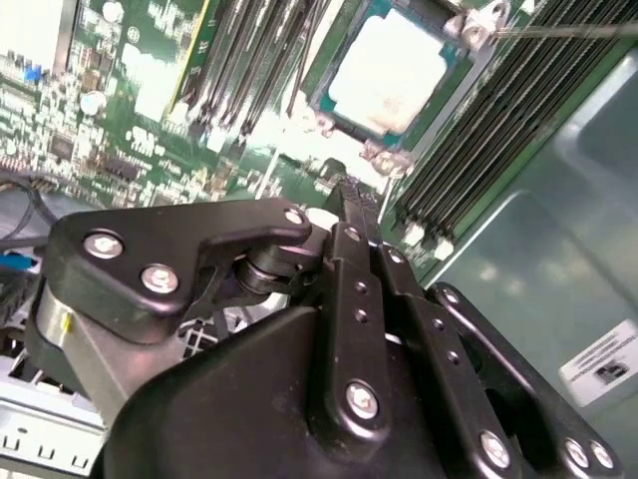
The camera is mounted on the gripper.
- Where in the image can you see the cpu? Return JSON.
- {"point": [387, 70]}
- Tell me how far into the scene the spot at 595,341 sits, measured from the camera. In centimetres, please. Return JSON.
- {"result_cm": 13.9}
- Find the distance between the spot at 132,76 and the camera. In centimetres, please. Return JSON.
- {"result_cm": 19.0}
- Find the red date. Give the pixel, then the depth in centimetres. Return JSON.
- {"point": null, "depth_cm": null}
